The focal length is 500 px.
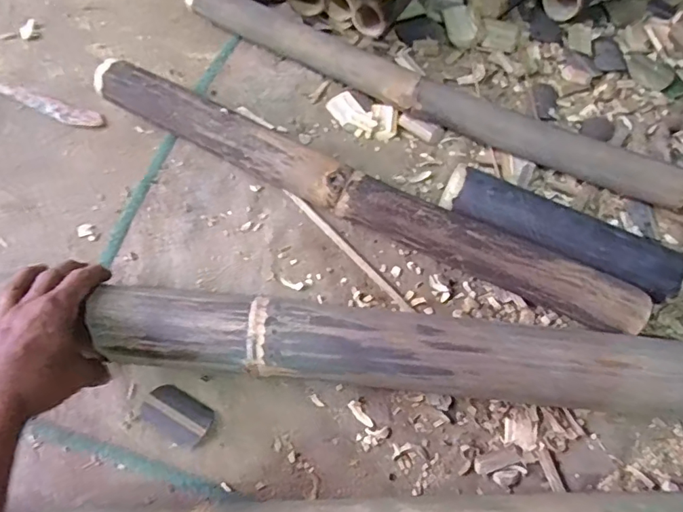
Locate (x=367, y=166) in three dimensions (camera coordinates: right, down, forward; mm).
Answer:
(33, -111, 621)

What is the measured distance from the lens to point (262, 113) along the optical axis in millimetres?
646

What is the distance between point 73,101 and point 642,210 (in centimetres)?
71.1

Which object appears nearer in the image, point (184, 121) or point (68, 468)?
point (68, 468)

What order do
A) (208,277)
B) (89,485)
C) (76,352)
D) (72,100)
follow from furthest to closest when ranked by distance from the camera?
1. (72,100)
2. (208,277)
3. (89,485)
4. (76,352)

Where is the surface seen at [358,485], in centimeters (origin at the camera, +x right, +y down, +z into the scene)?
(1.6, 21.8, 47.8)

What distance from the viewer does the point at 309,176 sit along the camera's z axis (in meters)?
0.544

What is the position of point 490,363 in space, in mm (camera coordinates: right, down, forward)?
(134, 96, 449)

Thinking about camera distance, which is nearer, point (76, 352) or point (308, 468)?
point (76, 352)

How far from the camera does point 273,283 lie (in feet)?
1.817

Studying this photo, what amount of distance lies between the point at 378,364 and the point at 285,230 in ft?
0.666

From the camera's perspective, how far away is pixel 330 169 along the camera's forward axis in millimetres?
542

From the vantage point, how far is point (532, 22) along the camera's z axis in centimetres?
70.8

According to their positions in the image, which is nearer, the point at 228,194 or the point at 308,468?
the point at 308,468

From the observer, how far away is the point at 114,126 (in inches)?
24.93

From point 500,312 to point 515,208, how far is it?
11.4 centimetres

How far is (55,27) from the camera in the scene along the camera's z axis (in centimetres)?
69.2

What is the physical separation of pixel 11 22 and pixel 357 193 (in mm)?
554

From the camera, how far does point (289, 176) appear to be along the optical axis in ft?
1.802

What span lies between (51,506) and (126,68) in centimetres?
46.6

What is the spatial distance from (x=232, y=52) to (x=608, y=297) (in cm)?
55.1

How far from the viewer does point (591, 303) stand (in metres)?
0.494

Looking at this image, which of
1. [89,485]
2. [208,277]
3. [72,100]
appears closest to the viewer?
[89,485]
